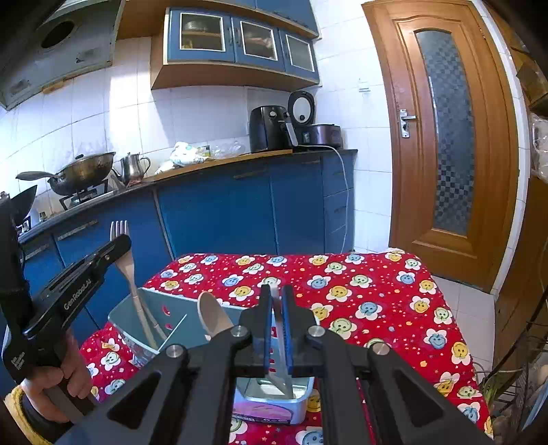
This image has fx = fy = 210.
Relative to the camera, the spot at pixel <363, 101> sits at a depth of 1.077 m.
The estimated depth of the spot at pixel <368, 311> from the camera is 0.266 m.
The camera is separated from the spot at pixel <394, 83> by 0.849 m.
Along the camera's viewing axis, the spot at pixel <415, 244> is 1.140 m out.
